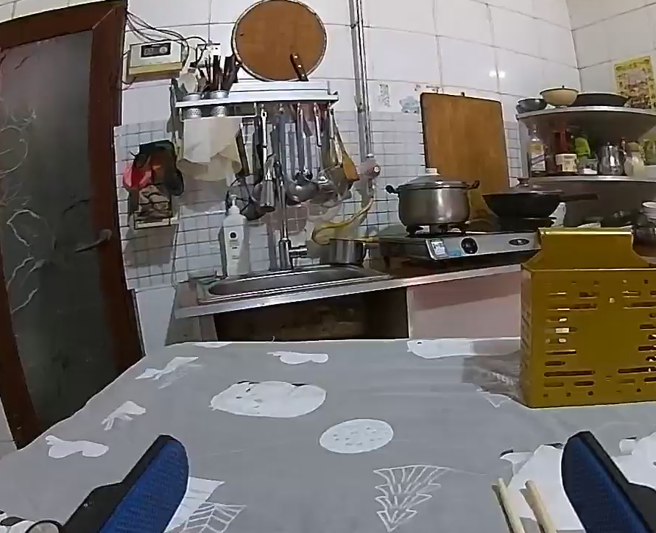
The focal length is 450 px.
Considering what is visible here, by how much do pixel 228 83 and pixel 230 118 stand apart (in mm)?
167

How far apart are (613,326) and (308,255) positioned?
1378mm

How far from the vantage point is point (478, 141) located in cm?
191.9

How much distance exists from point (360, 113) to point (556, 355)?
155.7 cm

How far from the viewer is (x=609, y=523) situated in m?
0.068

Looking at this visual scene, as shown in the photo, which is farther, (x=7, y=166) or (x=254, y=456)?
(x=7, y=166)

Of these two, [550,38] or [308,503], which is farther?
[550,38]

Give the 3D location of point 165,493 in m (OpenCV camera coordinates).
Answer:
(-0.039, 0.052, 0.092)

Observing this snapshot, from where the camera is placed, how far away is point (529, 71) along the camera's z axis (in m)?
2.026

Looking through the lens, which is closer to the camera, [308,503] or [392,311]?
[308,503]

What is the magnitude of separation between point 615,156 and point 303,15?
1.494 metres

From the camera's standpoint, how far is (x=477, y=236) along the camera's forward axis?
4.537ft

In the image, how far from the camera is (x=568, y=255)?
428 mm

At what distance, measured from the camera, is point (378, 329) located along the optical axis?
1.346 metres

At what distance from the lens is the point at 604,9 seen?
6.081 feet

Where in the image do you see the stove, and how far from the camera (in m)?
[465,246], 1.356 m

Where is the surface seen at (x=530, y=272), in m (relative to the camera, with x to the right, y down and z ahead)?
(0.179, 0.002, 0.377)

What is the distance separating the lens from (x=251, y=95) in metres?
1.557
